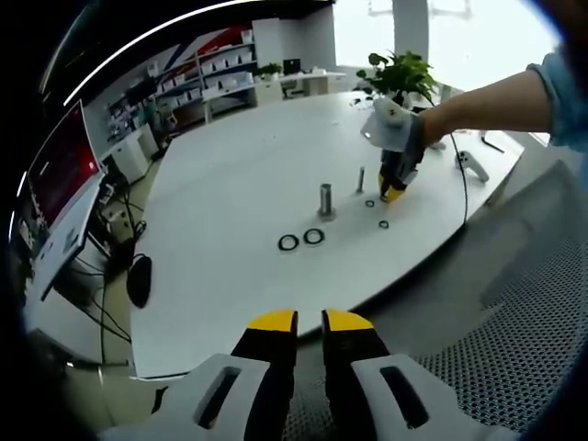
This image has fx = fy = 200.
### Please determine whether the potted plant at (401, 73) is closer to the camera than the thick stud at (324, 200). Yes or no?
no

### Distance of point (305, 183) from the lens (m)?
approx. 0.437 m

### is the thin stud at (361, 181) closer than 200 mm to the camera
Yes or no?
no

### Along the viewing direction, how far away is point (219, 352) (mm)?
approx. 212 mm

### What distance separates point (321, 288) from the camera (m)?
approx. 0.270 m

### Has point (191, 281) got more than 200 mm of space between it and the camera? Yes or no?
yes

